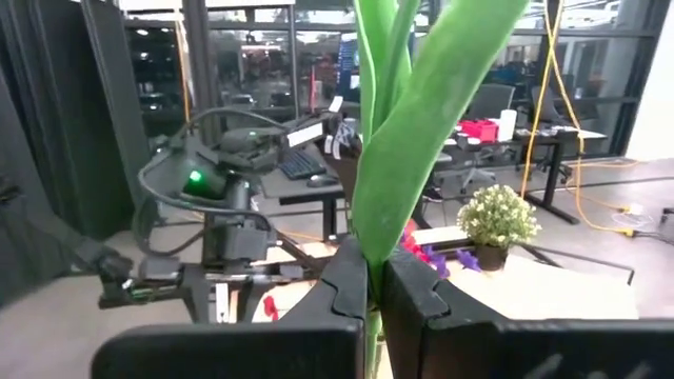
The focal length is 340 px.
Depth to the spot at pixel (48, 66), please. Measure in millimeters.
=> Roughly 2044mm
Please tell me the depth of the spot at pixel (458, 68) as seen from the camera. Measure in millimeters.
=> Roughly 76mm
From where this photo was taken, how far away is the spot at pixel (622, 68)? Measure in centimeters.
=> Roughly 419.1cm
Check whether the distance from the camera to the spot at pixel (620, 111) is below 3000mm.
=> No
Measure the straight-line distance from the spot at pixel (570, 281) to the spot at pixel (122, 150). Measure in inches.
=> Roughly 103.7in
